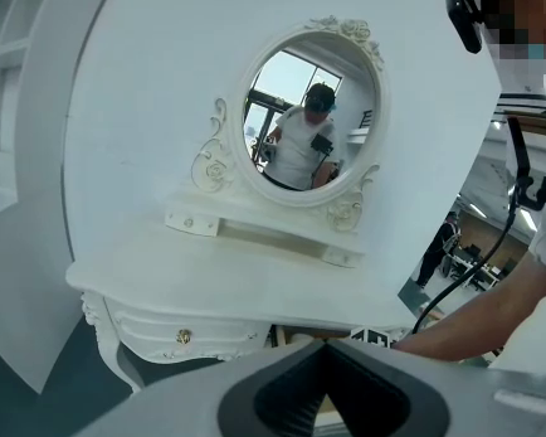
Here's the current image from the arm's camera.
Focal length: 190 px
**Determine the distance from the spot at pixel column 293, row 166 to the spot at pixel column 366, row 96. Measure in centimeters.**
37.6

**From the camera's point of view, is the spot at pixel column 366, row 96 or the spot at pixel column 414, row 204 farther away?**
spot at pixel column 414, row 204

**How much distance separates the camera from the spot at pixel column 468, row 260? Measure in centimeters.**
329.2

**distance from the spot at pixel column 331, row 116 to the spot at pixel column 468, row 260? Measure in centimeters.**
575.0

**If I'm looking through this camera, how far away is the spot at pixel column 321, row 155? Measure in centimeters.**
67.6

